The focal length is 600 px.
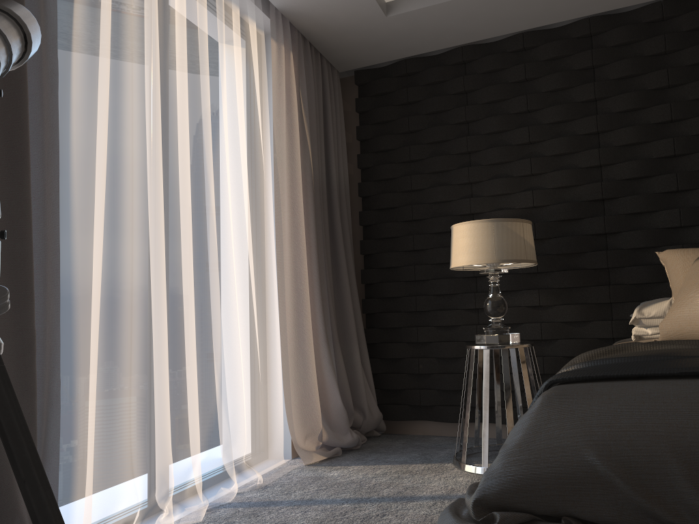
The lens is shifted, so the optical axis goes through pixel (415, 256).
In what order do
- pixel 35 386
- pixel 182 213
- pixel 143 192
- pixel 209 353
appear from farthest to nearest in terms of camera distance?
pixel 209 353, pixel 182 213, pixel 143 192, pixel 35 386

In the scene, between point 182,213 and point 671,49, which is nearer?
point 182,213

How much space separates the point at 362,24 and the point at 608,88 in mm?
1496

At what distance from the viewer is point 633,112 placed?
3.46m

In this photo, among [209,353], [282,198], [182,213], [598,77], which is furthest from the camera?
[598,77]

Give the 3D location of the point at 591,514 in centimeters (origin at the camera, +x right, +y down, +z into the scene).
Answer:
(38, 55, 129)

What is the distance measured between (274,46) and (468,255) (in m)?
1.59

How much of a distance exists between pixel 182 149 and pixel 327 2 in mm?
1388

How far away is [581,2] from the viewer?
3.41 m

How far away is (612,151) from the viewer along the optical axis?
11.4ft

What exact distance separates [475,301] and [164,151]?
2035 millimetres

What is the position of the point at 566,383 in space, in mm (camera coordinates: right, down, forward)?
(418, 353, 1666)

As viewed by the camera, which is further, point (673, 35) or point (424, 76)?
point (424, 76)

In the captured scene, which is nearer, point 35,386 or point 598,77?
point 35,386

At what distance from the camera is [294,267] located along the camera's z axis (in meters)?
3.33

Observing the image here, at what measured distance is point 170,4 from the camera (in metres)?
2.42

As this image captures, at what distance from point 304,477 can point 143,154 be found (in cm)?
170

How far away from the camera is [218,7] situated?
110 inches

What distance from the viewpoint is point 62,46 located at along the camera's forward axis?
1901 millimetres

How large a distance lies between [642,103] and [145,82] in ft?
8.48

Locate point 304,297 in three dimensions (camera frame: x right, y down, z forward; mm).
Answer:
(-613, 227, 3319)

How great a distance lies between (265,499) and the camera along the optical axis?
8.57 feet

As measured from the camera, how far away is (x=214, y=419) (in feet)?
8.35
